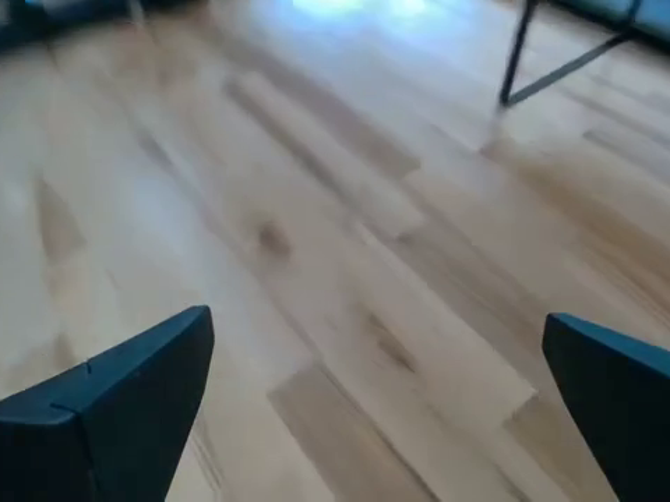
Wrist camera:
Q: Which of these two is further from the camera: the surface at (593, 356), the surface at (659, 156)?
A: The more distant is the surface at (659, 156).
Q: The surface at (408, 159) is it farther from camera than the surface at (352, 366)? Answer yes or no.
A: yes
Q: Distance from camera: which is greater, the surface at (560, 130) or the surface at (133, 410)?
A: the surface at (560, 130)
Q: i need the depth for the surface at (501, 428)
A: 260 millimetres, roughly.
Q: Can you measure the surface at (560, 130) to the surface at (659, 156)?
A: 86 millimetres
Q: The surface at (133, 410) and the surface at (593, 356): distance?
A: My estimate is 85 millimetres.
